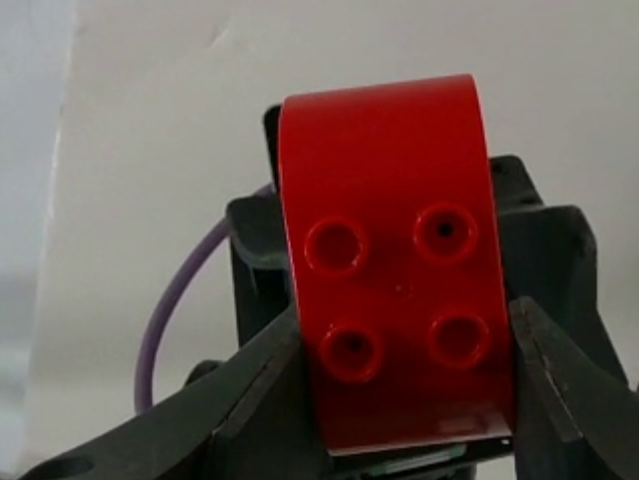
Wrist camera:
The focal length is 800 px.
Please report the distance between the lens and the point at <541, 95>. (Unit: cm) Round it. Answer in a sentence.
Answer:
Looking through the camera, the point at <541, 95> is about 62 centimeters away.
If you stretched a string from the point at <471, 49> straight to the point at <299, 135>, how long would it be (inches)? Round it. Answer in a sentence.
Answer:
The direct distance between the point at <471, 49> and the point at <299, 135> works out to 21 inches.
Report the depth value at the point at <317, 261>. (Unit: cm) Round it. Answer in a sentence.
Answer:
The point at <317, 261> has a depth from the camera of 12 centimeters.
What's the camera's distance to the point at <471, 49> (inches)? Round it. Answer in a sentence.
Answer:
The point at <471, 49> sits 24 inches from the camera.
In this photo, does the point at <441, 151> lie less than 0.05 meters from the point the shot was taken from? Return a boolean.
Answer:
False
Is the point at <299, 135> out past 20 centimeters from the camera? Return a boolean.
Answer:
False
